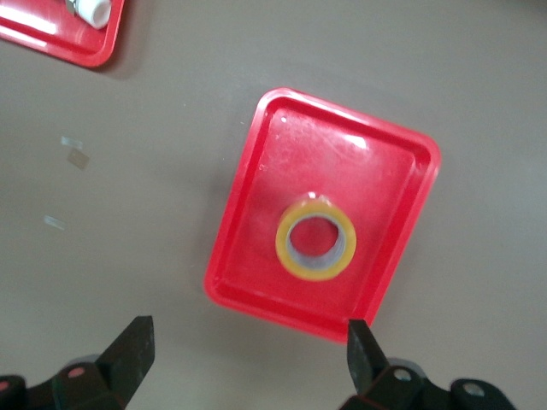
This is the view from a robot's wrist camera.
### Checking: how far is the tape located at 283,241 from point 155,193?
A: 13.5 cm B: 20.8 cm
B

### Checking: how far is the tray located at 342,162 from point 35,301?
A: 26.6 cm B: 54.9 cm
B

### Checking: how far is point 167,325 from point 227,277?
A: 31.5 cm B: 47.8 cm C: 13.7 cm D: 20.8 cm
C

